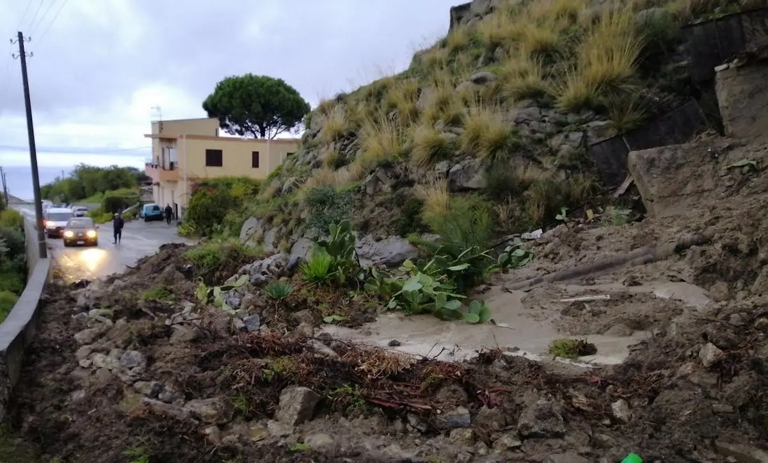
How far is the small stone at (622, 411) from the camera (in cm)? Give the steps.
Edge pixels: (615, 400), (626, 421)
Real span ≈ 16.4 cm
Span in pixels = √((626 − 615)² + (421 − 400)²) = 24 px
Focal length ≈ 580 px
Distance = focal length × real span ÷ span in pixels = 580 × 16.4 ÷ 24 = 396.3 cm
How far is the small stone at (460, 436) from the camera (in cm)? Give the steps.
Edge pixels: (449, 435), (474, 435)
Real span ≈ 17.4 cm
Span in pixels = 474 − 449 = 25 px
Distance = focal length × real span ÷ span in pixels = 580 × 17.4 ÷ 25 = 403.7 cm
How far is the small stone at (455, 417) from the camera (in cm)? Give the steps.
Edge pixels: (435, 420), (471, 417)
Real span ≈ 25.6 cm
Span in pixels = √((471 − 435)² + (420 − 417)²) = 36 px
Distance = focal length × real span ÷ span in pixels = 580 × 25.6 ÷ 36 = 412.4 cm
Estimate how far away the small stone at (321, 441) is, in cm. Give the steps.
Edge pixels: (304, 441), (335, 441)
Real span ≈ 21.6 cm
Span in pixels = 335 − 304 = 31 px
Distance = focal length × real span ÷ span in pixels = 580 × 21.6 ÷ 31 = 404.1 cm
